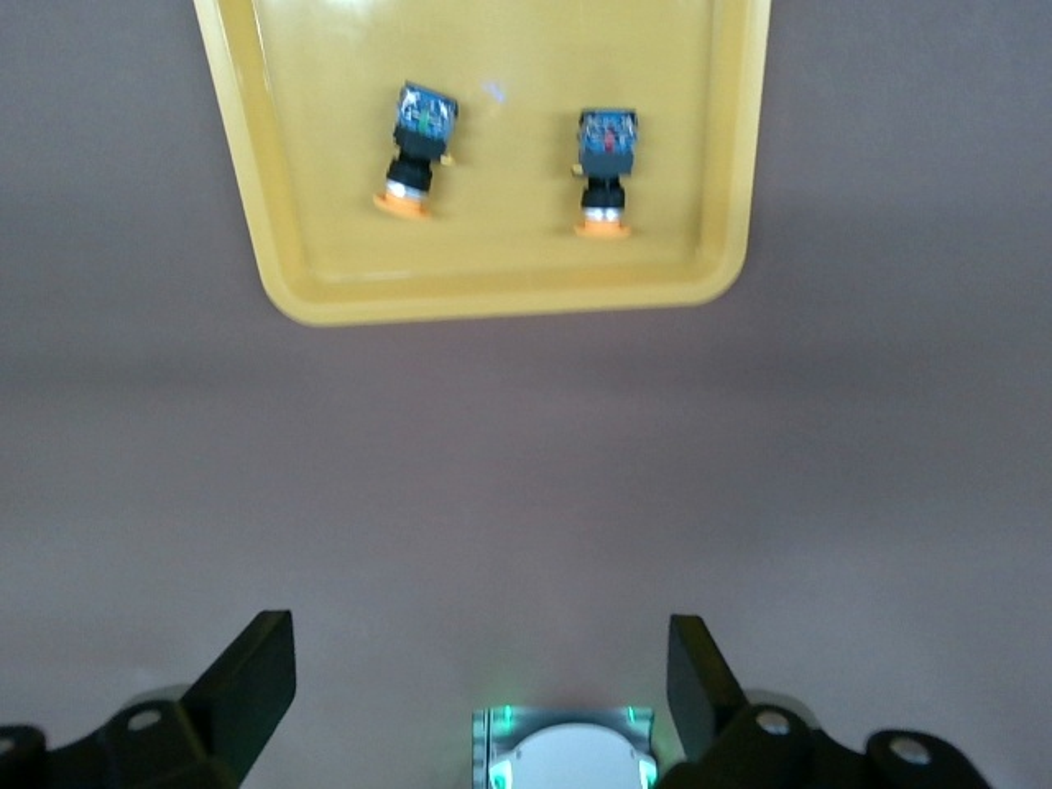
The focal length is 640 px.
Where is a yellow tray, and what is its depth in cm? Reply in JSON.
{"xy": [493, 290], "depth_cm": 45.2}
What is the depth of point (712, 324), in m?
0.486
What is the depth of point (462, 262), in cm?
46.2
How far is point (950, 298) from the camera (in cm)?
48.1
